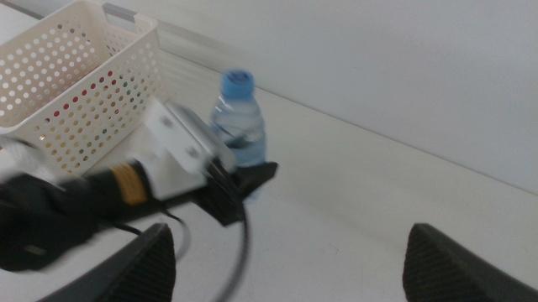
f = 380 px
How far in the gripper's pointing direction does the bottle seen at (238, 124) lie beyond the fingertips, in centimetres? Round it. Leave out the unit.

24

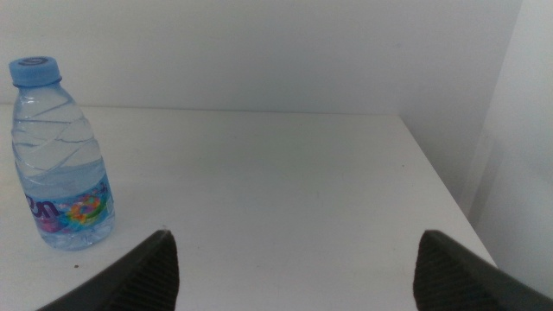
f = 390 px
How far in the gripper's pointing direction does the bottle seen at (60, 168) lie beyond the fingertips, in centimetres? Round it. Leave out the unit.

19

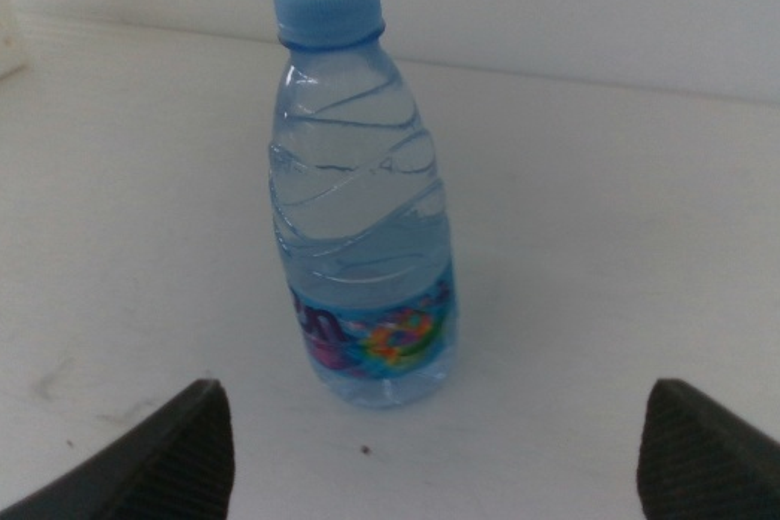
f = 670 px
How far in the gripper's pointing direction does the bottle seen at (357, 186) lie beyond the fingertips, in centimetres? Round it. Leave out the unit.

11

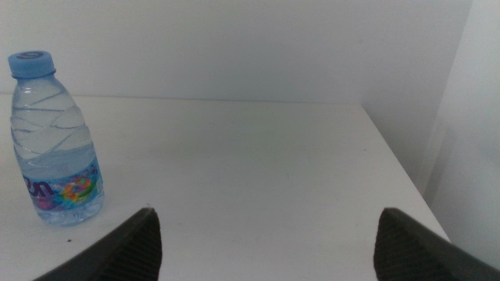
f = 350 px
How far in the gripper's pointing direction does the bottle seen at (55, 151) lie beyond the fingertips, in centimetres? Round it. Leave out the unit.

19

